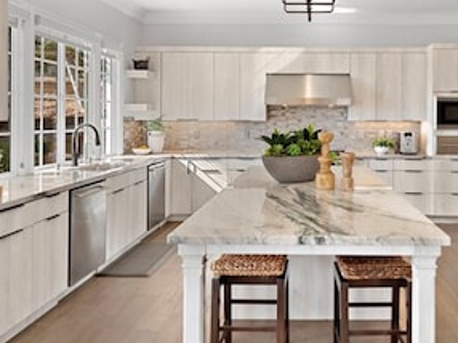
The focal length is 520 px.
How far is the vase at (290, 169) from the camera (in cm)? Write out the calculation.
Opposite edges: (263, 166), (319, 165)
Actual size ≈ 37.2 cm
Apparent size = √((319 - 263)² + (166 - 165)²) = 56 px
Distance = focal length · actual size / apparent size = 520 · 37.2 / 56 = 345.4 cm
